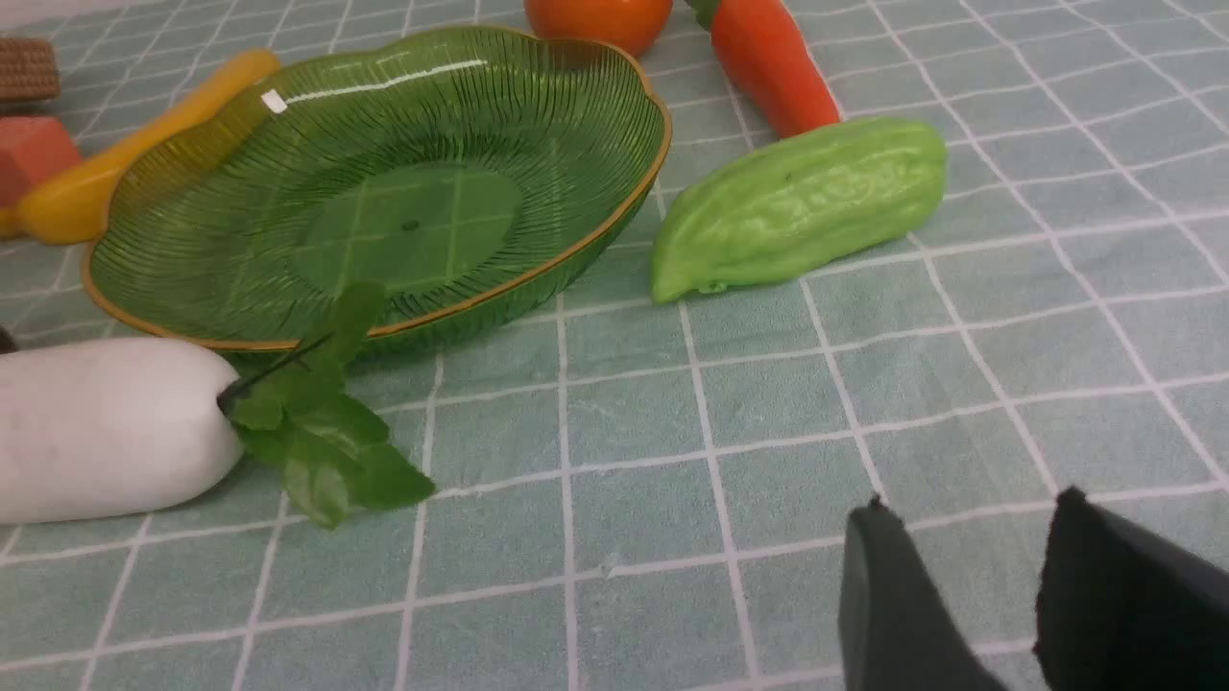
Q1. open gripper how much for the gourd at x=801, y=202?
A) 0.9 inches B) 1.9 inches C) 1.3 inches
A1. B)

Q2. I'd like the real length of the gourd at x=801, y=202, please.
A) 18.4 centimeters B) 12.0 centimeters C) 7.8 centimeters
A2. B)

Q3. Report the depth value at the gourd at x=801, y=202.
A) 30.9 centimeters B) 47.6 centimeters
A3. A)

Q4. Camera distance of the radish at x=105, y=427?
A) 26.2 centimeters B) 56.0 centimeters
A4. A)

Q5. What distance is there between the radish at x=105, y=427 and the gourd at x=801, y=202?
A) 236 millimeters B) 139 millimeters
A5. A)

